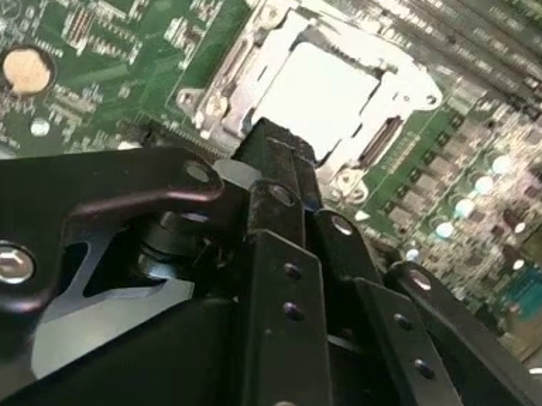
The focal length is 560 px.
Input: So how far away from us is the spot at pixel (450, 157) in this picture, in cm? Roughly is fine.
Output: Estimated at 27 cm.
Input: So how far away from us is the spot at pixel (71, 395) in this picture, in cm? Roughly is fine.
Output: Estimated at 6 cm.
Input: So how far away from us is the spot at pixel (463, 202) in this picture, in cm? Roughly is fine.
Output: Estimated at 28 cm.
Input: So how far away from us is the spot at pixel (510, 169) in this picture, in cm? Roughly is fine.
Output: Estimated at 28 cm.
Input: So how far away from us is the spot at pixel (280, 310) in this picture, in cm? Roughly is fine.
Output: Estimated at 8 cm.
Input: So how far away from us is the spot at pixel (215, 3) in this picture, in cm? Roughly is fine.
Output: Estimated at 23 cm.
